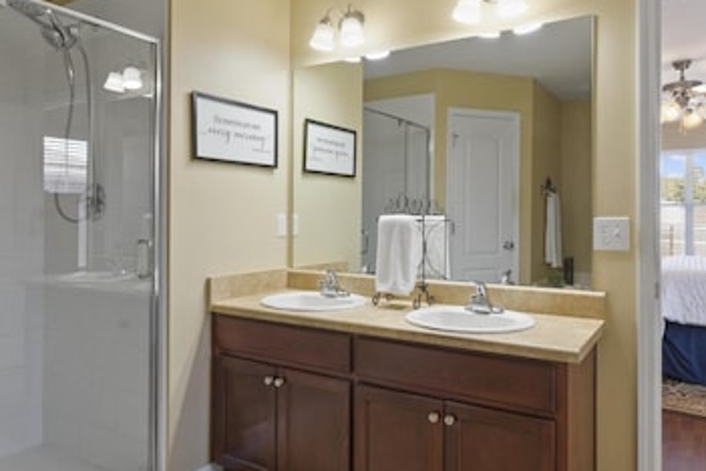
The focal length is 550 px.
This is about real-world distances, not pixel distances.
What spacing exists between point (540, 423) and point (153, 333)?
1.58 metres

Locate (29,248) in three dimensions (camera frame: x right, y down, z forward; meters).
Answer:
(-1.51, 0.05, 2.55)

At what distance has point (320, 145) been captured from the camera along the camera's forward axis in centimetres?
290

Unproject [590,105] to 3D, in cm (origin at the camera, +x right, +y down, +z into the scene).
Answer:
(94, -52, 215)

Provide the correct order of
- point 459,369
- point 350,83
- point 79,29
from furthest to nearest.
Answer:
point 350,83, point 79,29, point 459,369

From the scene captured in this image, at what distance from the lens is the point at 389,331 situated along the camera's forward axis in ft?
6.60

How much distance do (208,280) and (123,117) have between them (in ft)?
2.71

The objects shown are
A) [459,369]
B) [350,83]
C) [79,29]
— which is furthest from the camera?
[350,83]

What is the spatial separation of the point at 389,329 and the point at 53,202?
1.68 m

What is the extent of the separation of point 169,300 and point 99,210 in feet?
1.88

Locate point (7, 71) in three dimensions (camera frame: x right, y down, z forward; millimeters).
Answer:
(-1529, -730, 2366)

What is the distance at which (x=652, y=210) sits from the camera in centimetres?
203

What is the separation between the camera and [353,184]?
283cm

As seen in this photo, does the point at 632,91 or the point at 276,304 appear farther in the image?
the point at 276,304

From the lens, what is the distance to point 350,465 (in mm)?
2164

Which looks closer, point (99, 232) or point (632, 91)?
point (632, 91)

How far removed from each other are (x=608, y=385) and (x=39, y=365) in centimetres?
255

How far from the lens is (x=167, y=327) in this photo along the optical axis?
237 cm

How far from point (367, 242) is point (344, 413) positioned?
2.95ft

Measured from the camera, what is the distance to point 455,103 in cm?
250

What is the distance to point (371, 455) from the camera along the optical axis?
2.11 meters

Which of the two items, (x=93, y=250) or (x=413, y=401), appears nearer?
(x=413, y=401)

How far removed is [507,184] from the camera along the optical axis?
239 centimetres
